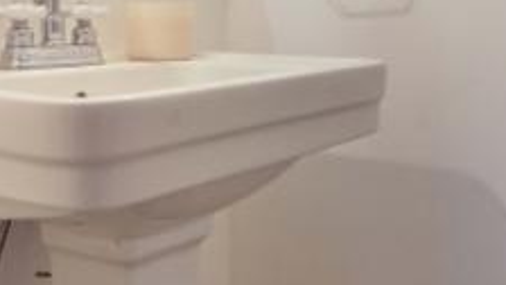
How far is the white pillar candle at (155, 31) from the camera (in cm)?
128.7
